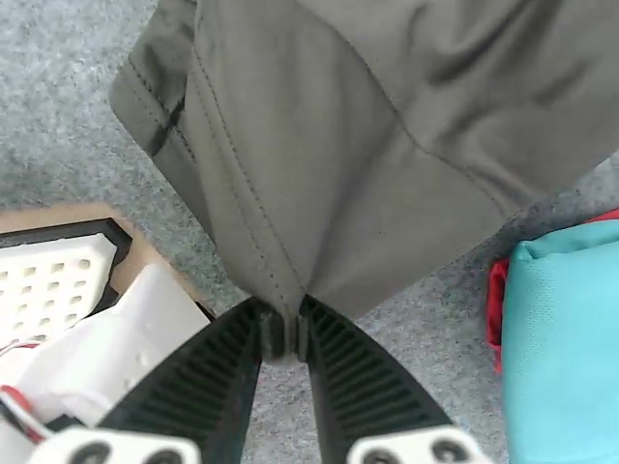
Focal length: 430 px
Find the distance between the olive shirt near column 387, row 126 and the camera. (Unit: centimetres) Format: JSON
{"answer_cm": 18.0}
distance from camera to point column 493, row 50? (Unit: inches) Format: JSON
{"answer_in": 6.8}
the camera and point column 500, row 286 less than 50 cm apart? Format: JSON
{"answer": true}
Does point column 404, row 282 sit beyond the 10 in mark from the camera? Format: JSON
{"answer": false}
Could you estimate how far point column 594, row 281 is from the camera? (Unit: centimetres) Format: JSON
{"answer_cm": 17.2}
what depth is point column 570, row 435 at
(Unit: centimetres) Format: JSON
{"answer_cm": 19.9}
